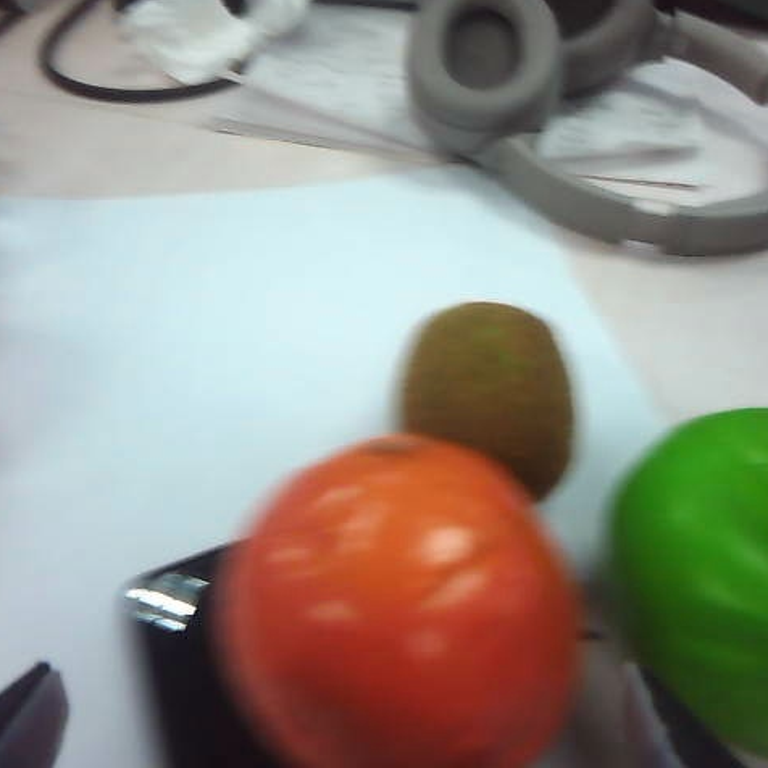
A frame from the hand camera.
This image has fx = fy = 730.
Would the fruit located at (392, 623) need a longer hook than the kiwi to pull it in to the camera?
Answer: no
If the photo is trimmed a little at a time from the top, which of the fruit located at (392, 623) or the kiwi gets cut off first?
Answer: the kiwi
